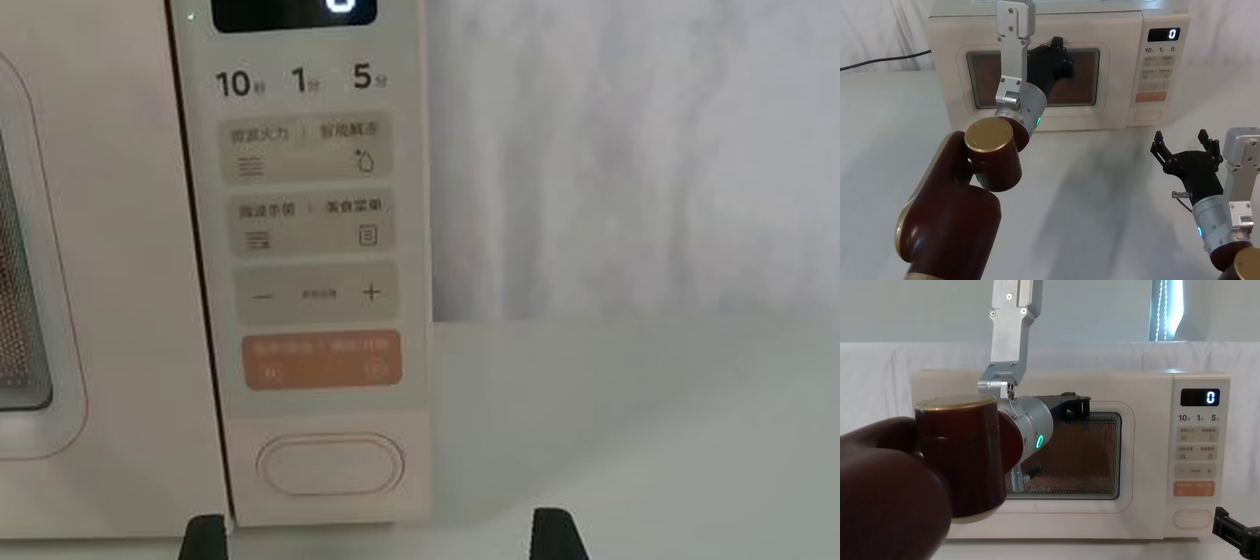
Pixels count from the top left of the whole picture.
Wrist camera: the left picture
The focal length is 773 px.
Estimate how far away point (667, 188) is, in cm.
58.4
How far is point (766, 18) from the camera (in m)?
0.537
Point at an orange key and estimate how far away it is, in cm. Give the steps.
Position in the image: (321, 361)
Endpoints: (245, 362), (401, 357)
Span in pixels = √((401 − 245)² + (362 − 357)²) = 156 px
True span ≈ 5.8 cm
Depth = focal length × true span ÷ span in pixels = 773 × 5.8 ÷ 156 = 28.7 cm
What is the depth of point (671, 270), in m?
0.606
